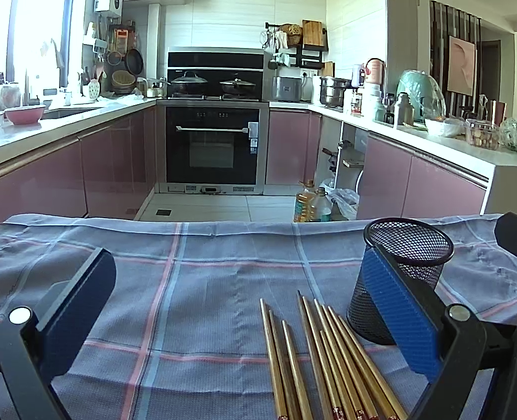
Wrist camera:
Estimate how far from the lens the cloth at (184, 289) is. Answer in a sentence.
The depth is 12.5 in.
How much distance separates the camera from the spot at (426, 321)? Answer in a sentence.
It's about 3.0 in away.
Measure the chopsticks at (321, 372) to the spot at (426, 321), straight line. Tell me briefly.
Around 7.1 in, point to point.
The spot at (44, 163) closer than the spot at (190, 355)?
no
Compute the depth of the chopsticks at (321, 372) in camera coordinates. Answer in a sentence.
The camera is 8.8 in from the chopsticks at (321, 372).
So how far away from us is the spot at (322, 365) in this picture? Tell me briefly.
9.2 in.
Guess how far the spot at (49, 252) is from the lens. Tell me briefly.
12.6 in, roughly.
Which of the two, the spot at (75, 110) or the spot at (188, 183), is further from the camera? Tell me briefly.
the spot at (188, 183)
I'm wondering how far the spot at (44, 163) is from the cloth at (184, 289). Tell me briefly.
Roughly 28.3 in in a straight line.
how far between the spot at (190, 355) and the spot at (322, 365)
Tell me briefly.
approx 4.3 in
